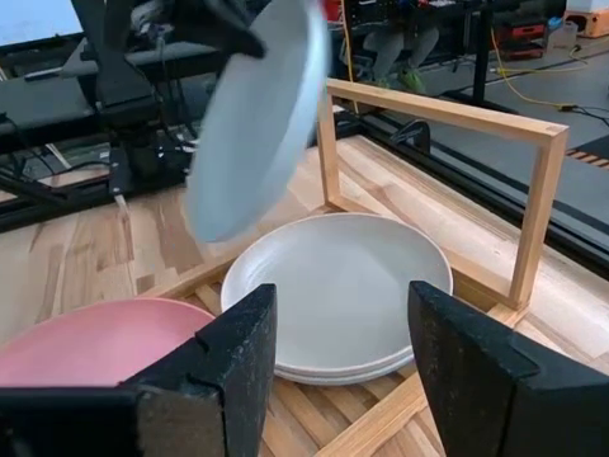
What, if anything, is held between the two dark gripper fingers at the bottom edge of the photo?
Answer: Nothing is held between the two fingers at the bottom edge.
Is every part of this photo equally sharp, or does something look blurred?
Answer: The raised plate near the top looks blurred, while the wooden rack and the plates lying lower down are sharper.
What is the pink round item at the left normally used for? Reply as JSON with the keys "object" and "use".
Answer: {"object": "pink plate", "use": "serving or holding food"}
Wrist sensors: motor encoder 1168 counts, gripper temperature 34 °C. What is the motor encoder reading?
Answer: 1168 counts
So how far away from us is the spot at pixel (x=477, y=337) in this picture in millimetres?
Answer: 73
